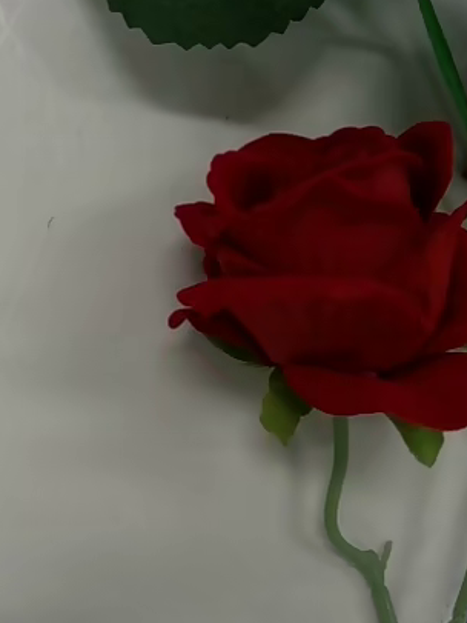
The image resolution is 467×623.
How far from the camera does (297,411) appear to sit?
168 mm

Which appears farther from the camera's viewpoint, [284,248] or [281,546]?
[281,546]

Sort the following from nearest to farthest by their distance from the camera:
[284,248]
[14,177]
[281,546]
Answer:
[284,248], [14,177], [281,546]

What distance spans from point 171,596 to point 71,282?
105mm

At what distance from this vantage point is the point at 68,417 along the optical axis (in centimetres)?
17.8

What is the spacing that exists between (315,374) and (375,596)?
0.108 meters

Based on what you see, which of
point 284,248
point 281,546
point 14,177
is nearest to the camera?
point 284,248

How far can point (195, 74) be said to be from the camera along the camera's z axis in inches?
7.35

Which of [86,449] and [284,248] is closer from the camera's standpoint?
[284,248]

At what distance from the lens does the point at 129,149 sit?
0.595 ft

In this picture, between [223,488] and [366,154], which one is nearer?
[366,154]

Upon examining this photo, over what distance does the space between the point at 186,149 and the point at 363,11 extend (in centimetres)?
7.7

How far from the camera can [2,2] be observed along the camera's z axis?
0.169m

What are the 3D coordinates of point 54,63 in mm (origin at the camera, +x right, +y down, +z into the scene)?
(-52, -72, 174)

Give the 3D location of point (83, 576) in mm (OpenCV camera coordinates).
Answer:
(-46, 82, 180)

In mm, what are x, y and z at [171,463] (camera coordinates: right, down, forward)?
(-20, 48, 188)

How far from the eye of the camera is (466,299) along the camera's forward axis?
0.524 ft

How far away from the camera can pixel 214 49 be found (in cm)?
18.8

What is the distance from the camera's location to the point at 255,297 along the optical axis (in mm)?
135

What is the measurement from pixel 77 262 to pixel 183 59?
7.0cm

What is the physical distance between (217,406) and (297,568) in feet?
0.209

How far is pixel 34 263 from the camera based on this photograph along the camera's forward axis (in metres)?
0.173

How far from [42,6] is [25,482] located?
0.139 m
